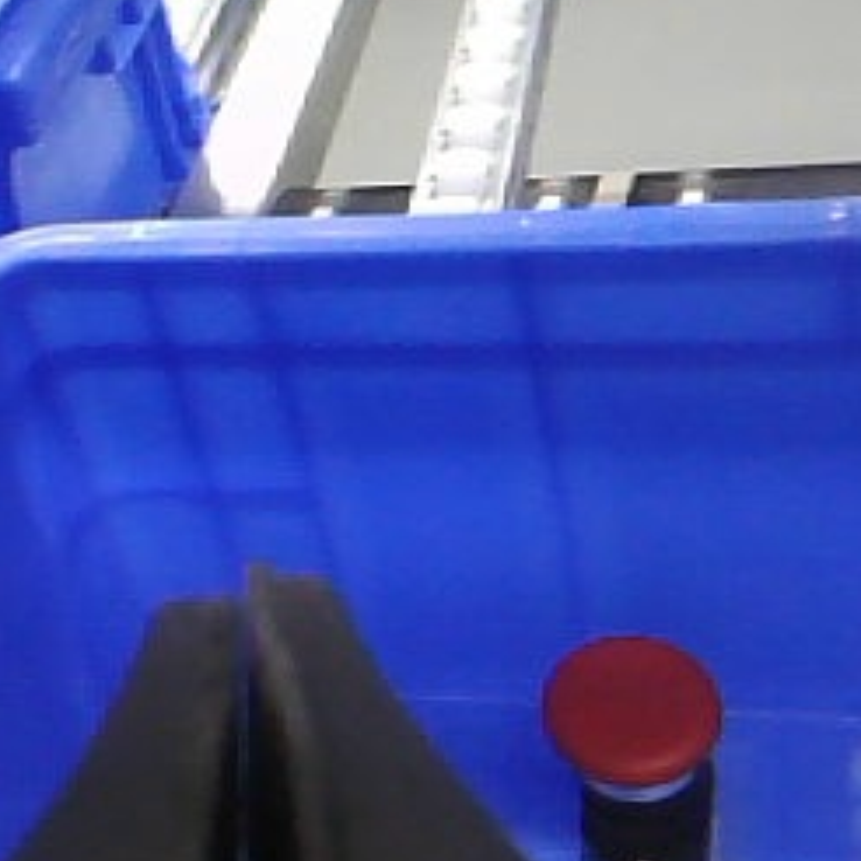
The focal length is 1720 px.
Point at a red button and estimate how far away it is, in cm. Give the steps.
Position in the image: (628, 705)
Edges: (544, 712), (719, 712)
Size in pixels = 719 − 544 = 175 px
Actual size ≈ 3.8 cm
Distance from the camera = focal length × actual size ÷ size in pixels = 1720 × 3.8 ÷ 175 = 37.3 cm
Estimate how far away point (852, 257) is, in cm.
37.1
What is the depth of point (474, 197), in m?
0.697
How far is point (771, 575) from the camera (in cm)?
43.1
